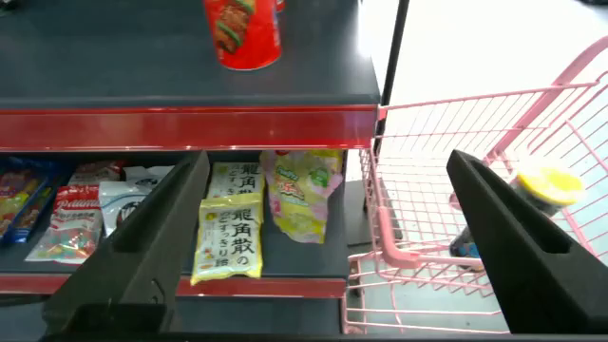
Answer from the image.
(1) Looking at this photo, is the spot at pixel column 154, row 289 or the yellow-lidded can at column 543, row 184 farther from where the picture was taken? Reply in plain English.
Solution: The yellow-lidded can at column 543, row 184 is deeper.
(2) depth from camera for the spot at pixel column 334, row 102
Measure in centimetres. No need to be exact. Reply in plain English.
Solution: Around 26 cm.
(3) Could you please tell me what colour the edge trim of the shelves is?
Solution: The trim along the shelf edges is red.
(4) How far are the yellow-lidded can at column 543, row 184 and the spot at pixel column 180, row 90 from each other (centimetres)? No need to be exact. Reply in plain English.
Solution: Looks like 39 cm.
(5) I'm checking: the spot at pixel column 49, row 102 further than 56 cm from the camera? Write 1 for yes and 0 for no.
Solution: 0
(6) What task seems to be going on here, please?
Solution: It looks like the gripper is being used to move items between the store shelf and the shopping cart.
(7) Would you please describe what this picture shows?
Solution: A gripper's two dark jaws are in front of dark shelves with red edges holding packaged snacks and a red container, beside a pink wire shopping cart with a yellow-topped item in it.
